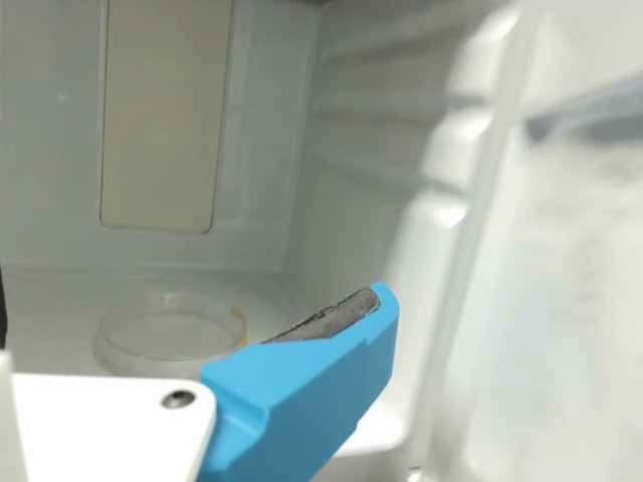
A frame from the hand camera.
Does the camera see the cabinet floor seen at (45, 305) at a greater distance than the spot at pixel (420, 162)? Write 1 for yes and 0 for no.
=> 1
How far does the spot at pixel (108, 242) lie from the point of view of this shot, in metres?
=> Its depth is about 0.424 m.
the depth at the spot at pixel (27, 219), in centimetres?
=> It's roughly 39.7 cm from the lens.
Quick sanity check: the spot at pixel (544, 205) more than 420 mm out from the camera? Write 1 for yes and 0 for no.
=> 0
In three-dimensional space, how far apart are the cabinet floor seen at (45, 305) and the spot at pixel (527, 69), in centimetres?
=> That's roughly 36.9 cm.
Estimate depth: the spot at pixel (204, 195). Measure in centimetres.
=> Approximately 43.9 cm.
